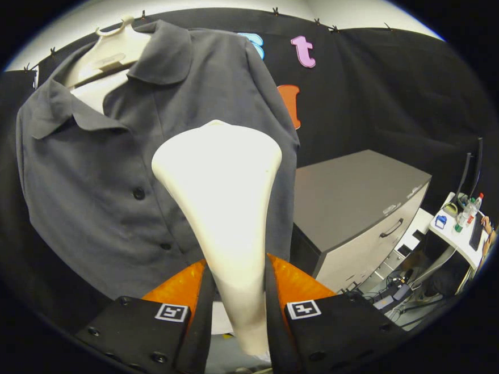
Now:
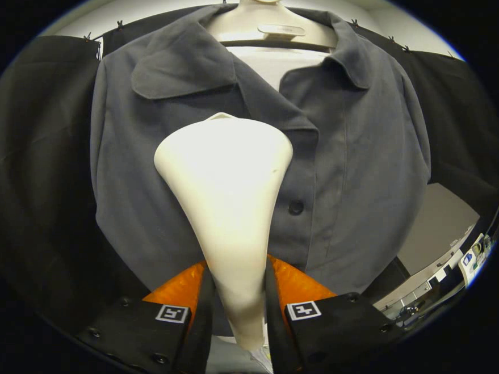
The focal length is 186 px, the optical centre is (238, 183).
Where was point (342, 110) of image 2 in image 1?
[154, 108]
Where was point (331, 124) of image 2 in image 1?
[146, 123]
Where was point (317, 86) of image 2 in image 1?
[130, 97]
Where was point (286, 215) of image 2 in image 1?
[134, 202]
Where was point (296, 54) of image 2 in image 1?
[115, 76]
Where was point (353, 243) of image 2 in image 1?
hidden
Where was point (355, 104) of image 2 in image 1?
[170, 99]
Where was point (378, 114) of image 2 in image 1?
[200, 99]
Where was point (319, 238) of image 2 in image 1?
[175, 219]
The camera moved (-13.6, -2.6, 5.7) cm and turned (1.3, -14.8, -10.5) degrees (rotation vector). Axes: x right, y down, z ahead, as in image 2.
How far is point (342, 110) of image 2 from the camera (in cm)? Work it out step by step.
Match in image 1: (154, 108)
Lens distortion: too large to triangulate
Estimated depth: about 15.5 cm
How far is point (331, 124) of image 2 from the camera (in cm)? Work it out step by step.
Match in image 1: (146, 123)
Lens distortion: too large to triangulate
Estimated depth: about 16.1 cm
